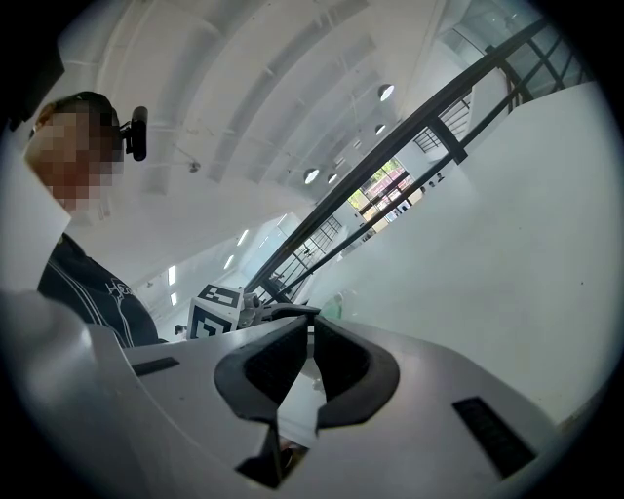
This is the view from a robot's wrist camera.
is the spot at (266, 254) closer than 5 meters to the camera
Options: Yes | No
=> No
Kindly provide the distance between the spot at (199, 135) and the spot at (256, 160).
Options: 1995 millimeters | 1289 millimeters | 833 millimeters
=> 1995 millimeters
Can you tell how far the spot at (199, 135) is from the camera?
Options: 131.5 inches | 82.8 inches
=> 82.8 inches
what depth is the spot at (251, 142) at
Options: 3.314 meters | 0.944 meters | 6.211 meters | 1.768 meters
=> 3.314 meters
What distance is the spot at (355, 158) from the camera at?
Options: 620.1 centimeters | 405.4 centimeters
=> 620.1 centimeters
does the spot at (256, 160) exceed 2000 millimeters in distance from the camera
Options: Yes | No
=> Yes
